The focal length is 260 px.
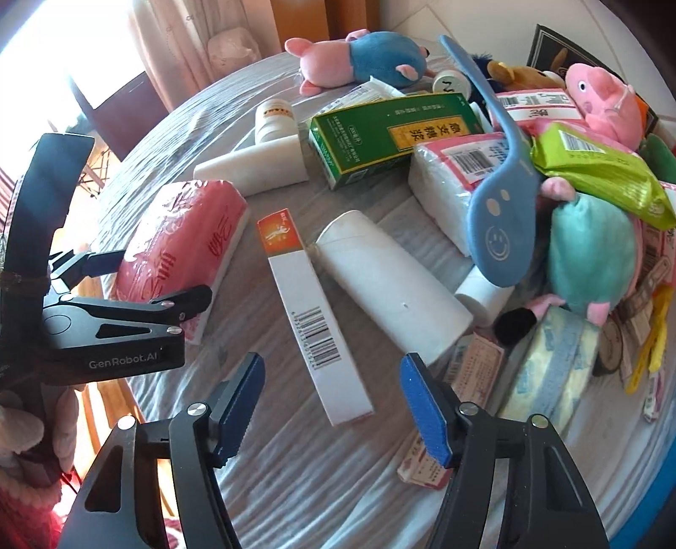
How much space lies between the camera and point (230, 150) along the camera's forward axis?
0.832 ft

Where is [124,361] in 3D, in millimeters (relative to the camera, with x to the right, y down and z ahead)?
(-95, 34, 86)

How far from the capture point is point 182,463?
0.153ft

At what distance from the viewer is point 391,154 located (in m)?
0.173

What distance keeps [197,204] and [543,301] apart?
24.8cm

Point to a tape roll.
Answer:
[610,346]

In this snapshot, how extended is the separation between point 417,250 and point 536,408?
0.139 m

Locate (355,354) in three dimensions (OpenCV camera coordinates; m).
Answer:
(0.014, 0.044, 0.166)

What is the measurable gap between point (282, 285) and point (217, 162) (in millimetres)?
140

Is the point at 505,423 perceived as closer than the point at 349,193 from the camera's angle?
Yes

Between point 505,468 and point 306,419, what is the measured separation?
0.145 meters

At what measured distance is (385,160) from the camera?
0.569 feet

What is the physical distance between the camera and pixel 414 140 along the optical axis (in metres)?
0.175

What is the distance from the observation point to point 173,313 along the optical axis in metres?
0.118

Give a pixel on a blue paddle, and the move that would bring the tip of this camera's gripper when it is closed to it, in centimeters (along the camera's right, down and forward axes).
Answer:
(502, 218), offset (8.9, -7.3, -1.4)

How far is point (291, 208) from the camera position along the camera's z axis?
0.215 metres

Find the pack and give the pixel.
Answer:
[182,245]

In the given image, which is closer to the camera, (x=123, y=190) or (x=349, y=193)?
(x=349, y=193)

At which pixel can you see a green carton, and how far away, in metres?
[393, 136], 0.172 metres

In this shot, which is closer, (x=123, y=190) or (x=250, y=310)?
(x=250, y=310)

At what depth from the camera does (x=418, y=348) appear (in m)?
0.133
